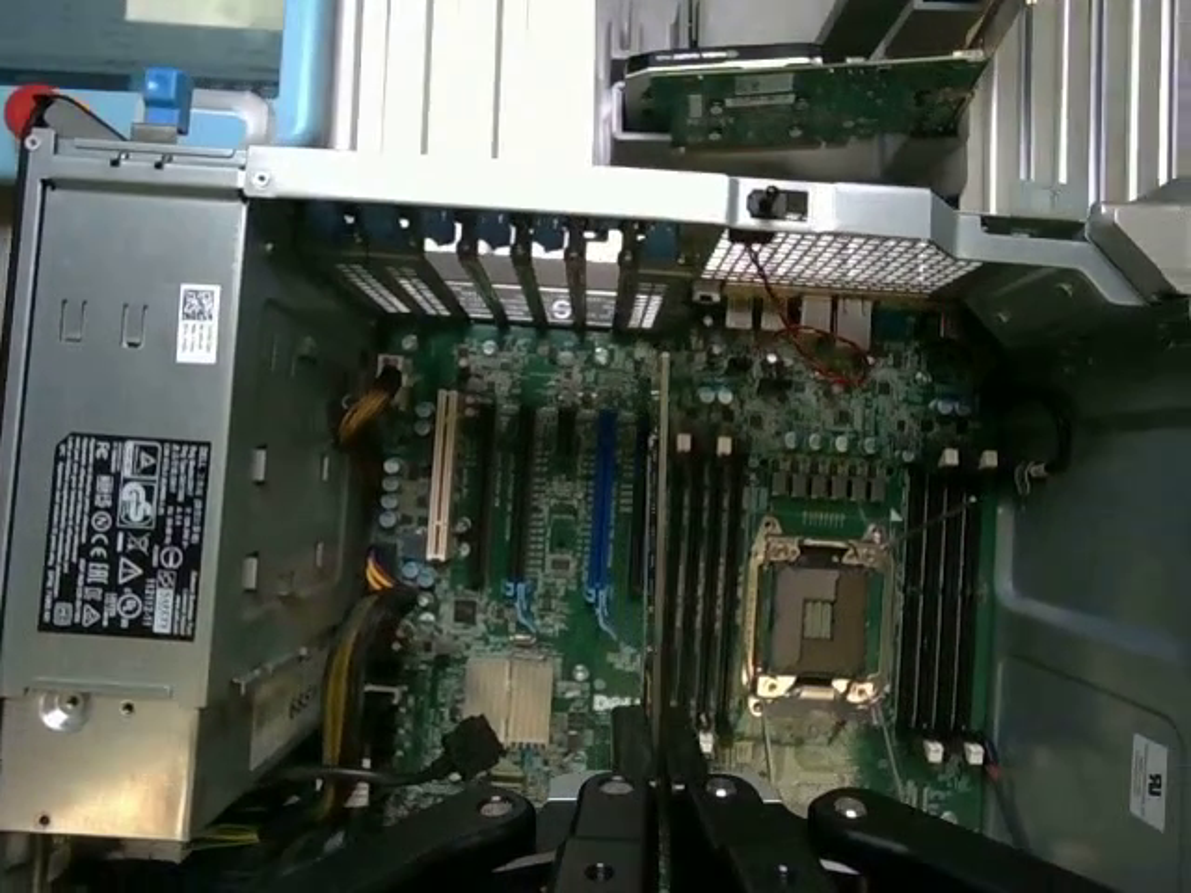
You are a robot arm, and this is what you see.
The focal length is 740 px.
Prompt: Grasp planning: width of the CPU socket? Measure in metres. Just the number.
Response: 0.078

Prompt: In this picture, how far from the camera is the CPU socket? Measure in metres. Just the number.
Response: 0.379

